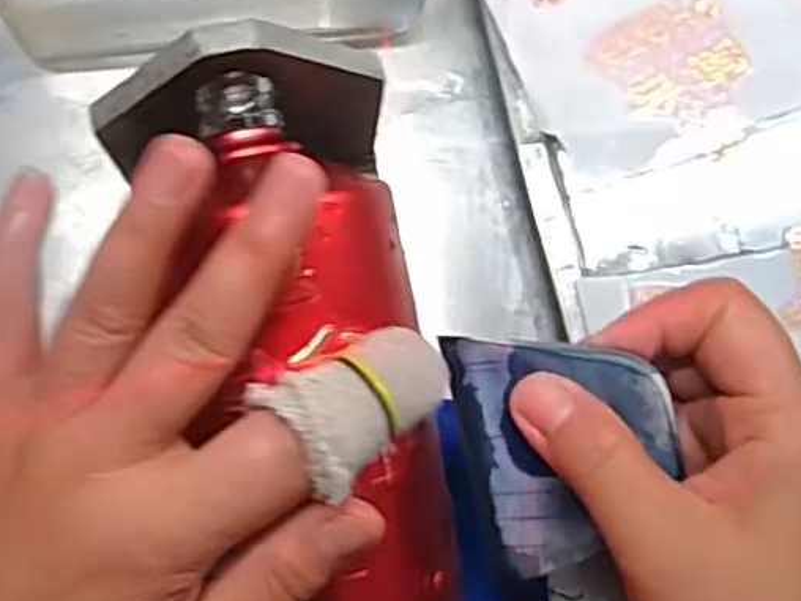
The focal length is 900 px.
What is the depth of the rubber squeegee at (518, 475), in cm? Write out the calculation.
Opposite edges: (465, 455), (682, 455)
Real size ≈ 6.2 cm
Size in the image = 682 − 465 = 217 px
Depth = focal length × real size ÷ size in the image = 900 × 6.2 ÷ 217 = 25.7 cm
